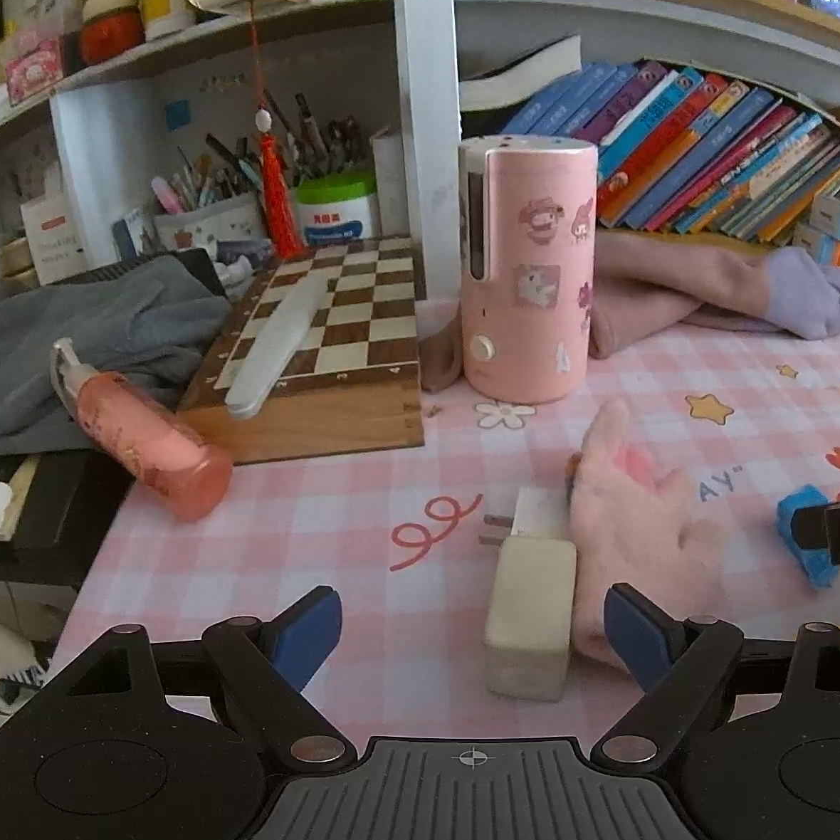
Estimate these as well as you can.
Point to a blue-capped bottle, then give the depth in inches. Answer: The camera can't see the blue-capped bottle from here.
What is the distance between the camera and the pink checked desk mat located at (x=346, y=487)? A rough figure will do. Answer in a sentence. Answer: From the viewpoint of this photo, the pink checked desk mat located at (x=346, y=487) is 11 inches away.
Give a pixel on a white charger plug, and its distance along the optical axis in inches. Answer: (x=531, y=608), 7 inches
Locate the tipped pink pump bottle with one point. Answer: (x=147, y=444)
